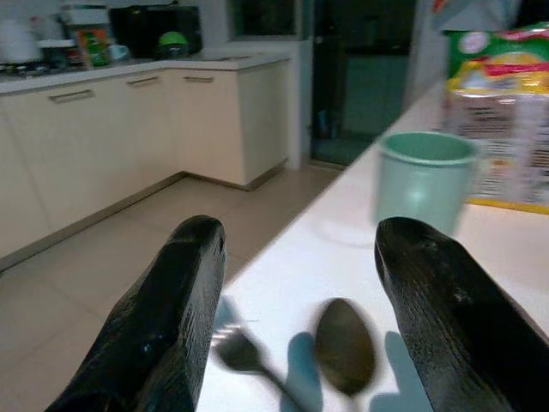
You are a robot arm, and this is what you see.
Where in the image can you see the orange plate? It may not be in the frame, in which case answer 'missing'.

missing

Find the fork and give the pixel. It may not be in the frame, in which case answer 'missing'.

(244,353)

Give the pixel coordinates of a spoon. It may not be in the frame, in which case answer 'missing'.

(346,346)

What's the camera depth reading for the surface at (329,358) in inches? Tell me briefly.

The camera is 7.7 inches from the surface at (329,358).

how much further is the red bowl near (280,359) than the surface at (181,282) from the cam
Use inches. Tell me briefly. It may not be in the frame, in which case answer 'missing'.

missing

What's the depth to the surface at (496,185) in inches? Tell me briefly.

It's roughly 13.3 inches from the lens.

